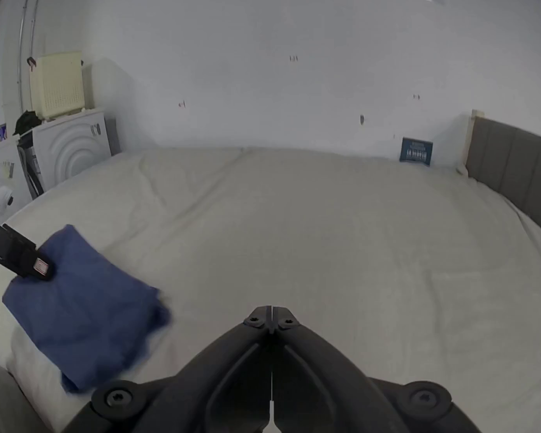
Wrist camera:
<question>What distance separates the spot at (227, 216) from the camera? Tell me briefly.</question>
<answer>I'd estimate 0.492 m.</answer>
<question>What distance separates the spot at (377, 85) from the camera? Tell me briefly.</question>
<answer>I'd estimate 0.848 m.</answer>
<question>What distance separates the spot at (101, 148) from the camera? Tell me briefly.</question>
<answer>I'd estimate 1.158 m.</answer>
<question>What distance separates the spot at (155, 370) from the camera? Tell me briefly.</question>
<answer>I'd estimate 0.200 m.</answer>
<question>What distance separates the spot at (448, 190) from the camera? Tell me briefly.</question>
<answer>I'd estimate 0.601 m.</answer>
